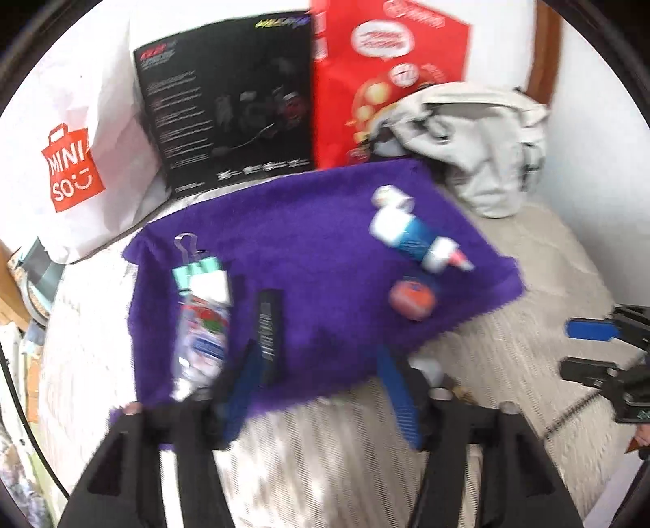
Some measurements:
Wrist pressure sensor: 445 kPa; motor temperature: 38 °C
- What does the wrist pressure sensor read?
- 445 kPa
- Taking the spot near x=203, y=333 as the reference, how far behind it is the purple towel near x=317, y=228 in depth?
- About 100 millimeters
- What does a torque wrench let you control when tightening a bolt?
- How much torque is applied
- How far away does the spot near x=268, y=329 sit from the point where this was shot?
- About 180 millimeters
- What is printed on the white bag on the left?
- It has a red shopping-bag logo with the white letters MINI SO on it.
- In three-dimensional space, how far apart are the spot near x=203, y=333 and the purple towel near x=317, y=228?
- About 156 millimeters
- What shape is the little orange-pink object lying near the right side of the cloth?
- Round
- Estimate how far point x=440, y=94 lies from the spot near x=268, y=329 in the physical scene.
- About 295 millimeters
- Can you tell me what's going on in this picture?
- Black and blue grippers reach toward a purple cloth holding several small items, with bags and a black package standing behind it.
